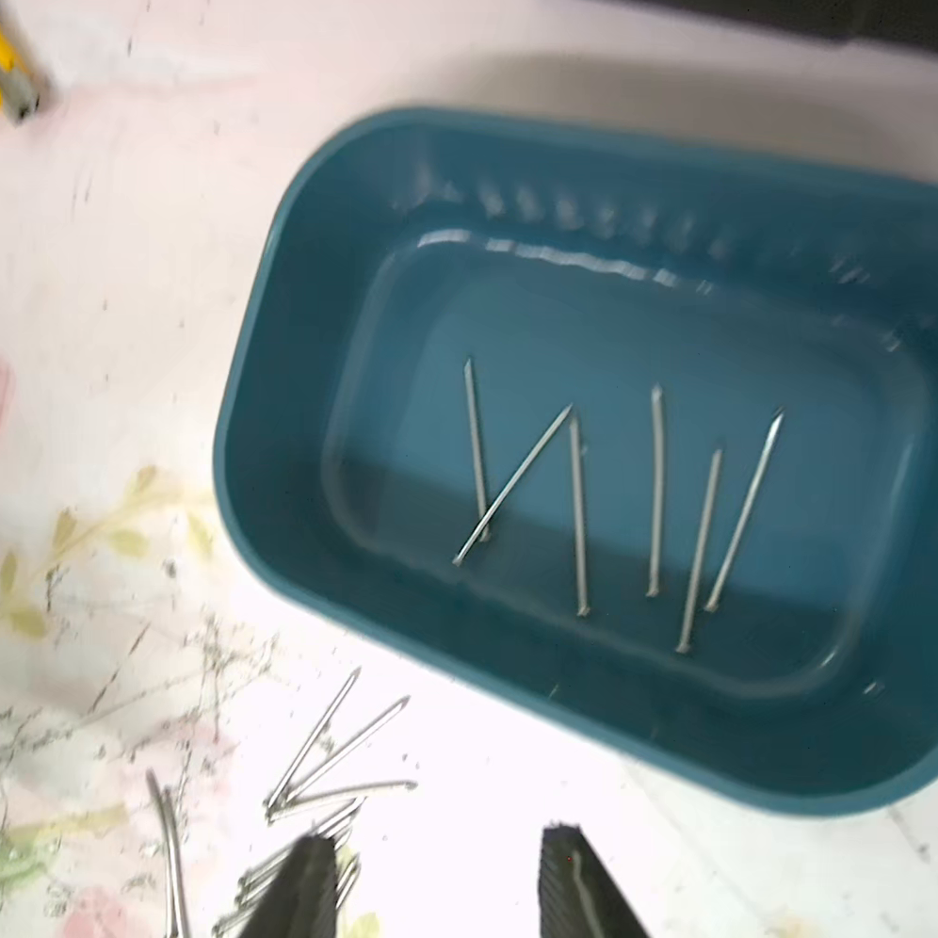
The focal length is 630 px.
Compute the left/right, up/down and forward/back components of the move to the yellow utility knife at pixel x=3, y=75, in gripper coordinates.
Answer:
24.1 cm left; 13.0 cm up; 34.8 cm forward.
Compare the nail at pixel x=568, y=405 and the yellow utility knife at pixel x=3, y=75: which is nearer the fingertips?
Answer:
The nail.
